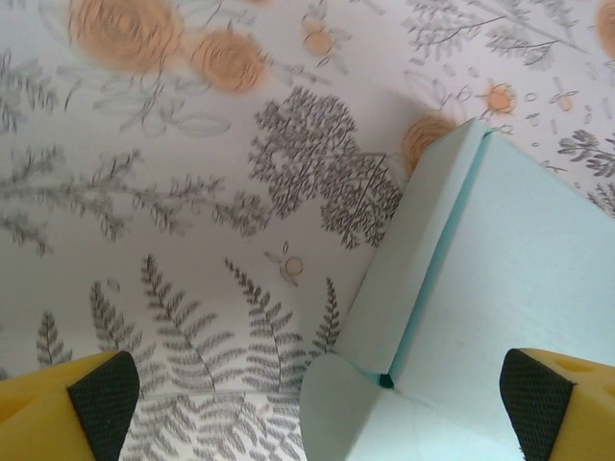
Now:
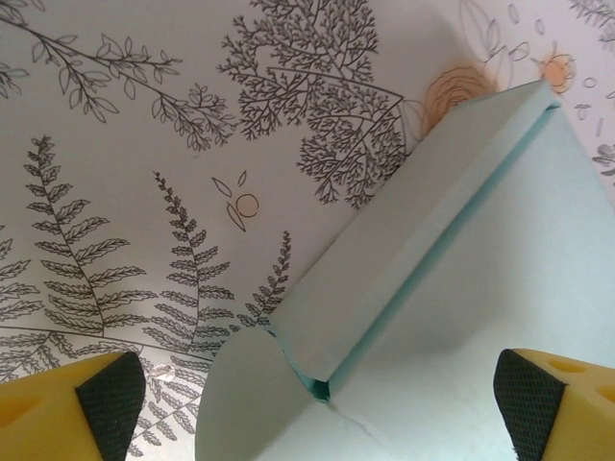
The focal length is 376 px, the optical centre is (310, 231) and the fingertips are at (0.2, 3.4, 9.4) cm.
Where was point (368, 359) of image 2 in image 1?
[413, 348]
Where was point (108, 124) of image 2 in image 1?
[186, 236]
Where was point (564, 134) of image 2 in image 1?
[508, 150]
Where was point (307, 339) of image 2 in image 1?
[365, 348]
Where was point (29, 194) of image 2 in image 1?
[146, 298]
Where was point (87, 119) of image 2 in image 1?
[173, 236]
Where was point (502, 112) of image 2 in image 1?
[452, 151]
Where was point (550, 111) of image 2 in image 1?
[487, 137]
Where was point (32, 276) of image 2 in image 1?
[158, 355]
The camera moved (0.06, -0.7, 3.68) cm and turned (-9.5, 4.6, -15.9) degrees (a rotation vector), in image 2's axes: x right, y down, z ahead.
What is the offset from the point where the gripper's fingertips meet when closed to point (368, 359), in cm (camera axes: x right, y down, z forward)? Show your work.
Match in image 1: (413, 348)
Lens distortion: small
Corrected for the turn = (413, 348) rotated by (9.5, -4.6, 15.9) degrees = (353, 300)
Shift in y = 300 - 359 = -59 px
Pixels from centre = 300 - 231 = 69 px
Depth = (focal length · move down - pixels from centre · move ahead) / shift = (376 · (-0.7) - 69 · 3.68) / (-59) = (-263.2 - 253.92) / (-59) = -517.12 / (-59) = 8.8 cm
Right of the camera = (x - centre x) · depth / focal length = (368 - 310) · 8.8 / 376 = 1.4 cm
Down from the camera = (y - centre y) · depth / focal length = (359 - 231) · 8.8 / 376 = 3.0 cm
Offset = (right, down, depth) - fingertips = (1.4, 3.0, 8.8) - (0.2, 3.4, 9.4) = (1.2, -0.4, -0.6) cm
Between the fingers? yes
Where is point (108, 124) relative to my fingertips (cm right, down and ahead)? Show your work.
Match in image 1: (186, 236)
Lens distortion: small
Corrected for the turn = (186, 236) rotated by (9.5, -4.6, 15.9) degrees = (161, 133)
Shift in x = 161 - 108 = 53 px
Pixels from centre = 161 - 310 = -149 px
Depth = (focal length · move right - pixels from centre · move ahead) / shift = (376 · 0.06 - (-149) · 3.68) / 53 = (22.56 - (-548.32)) / 53 = 570.88 / 53 = 10.8 cm
Right of the camera = (x - centre x) · depth / focal length = (108 - 310) · 10.8 / 376 = -5.8 cm
Down from the camera = (y - centre y) · depth / focal length = (124 - 231) · 10.8 / 376 = -3.1 cm
Offset = (right, down, depth) - fingertips = (-5.8, -3.1, 10.8) - (0.2, 3.4, 9.4) = (-6.0, -6.5, 1.4) cm
Between the fingers? no
